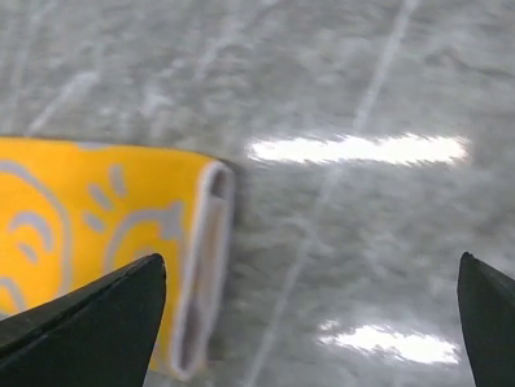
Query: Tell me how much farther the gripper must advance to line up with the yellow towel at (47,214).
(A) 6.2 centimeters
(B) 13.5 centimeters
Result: B
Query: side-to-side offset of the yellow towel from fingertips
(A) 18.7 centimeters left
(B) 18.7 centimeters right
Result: A
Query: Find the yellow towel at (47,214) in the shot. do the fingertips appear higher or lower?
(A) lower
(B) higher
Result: A
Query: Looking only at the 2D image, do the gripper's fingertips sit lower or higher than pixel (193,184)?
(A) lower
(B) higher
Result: A
